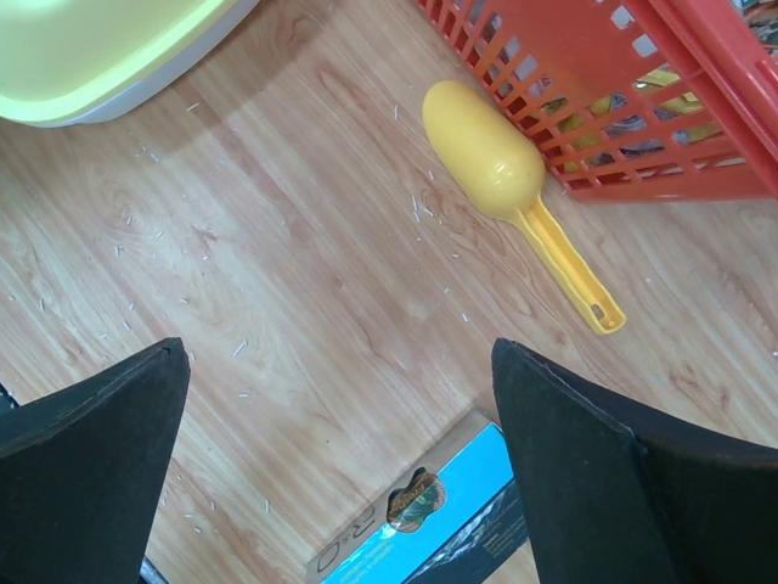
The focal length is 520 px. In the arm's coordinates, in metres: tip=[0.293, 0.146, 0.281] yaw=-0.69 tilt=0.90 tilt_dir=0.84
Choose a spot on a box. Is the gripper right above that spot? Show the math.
Box: pixel (438, 534)
Where the gripper would land: (325, 318)
Gap right in the picture ≈ 0.078 m
Gap up in the picture ≈ -0.153 m
Picture right, in the arm's axes = (cos(yaw), sin(yaw)) = (cos(-0.69), sin(-0.69)) = (0.771, -0.637)
Picture up, in the arm's axes = (-sin(yaw), cos(yaw)) = (0.637, 0.771)
Move = gap right · picture right + gap up · picture up = 0.078 · (0.771, -0.637) + (-0.153) · (0.637, 0.771) = (-0.037, -0.168) m
Goal = tip + move = (0.293, 0.146) + (-0.037, -0.168) = (0.256, -0.022) m
Length of the move = √((-0.037)² + (-0.168)²) = 0.172 m
Lined up (within 0.02 m)? 0.172 ≥ 0.02, so no
